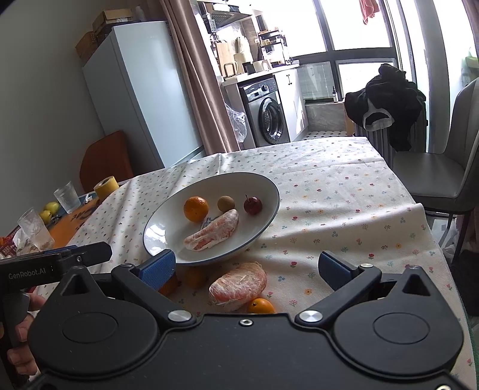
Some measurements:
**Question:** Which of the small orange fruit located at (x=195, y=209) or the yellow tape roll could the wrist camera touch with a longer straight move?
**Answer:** The yellow tape roll.

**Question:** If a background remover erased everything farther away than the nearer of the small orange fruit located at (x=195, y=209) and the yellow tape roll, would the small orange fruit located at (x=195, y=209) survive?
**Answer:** Yes.

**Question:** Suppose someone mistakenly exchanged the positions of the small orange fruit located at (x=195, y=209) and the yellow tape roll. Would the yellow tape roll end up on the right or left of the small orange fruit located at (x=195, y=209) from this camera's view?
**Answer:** Right.

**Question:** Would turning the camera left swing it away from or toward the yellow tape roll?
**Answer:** Toward.

